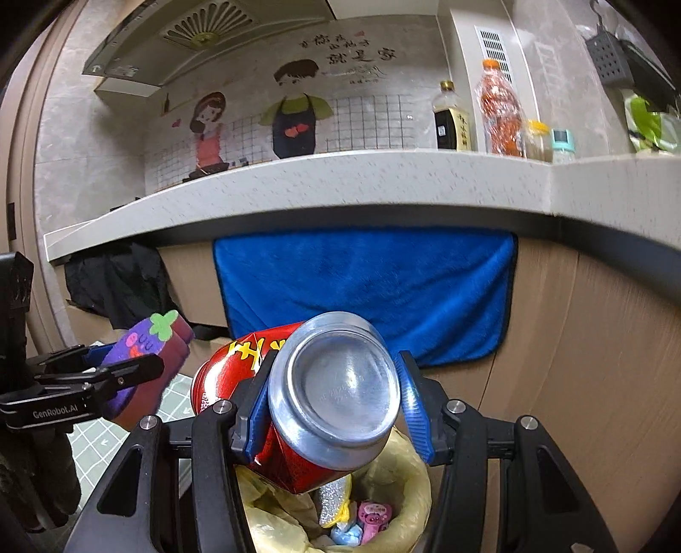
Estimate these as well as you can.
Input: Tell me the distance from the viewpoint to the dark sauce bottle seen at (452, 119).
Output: I'd say 46.2 cm.
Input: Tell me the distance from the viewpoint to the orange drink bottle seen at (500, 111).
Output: I'd say 34.9 cm.
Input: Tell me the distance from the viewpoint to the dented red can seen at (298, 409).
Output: I'd say 8.2 cm.
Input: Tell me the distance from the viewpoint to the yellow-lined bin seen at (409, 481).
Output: I'd say 23.1 cm.
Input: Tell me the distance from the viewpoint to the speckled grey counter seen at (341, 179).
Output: I'd say 23.8 cm.
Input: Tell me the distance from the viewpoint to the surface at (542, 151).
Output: I'd say 35.5 cm.
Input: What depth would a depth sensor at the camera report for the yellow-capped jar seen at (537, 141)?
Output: 34.1 cm from the camera.
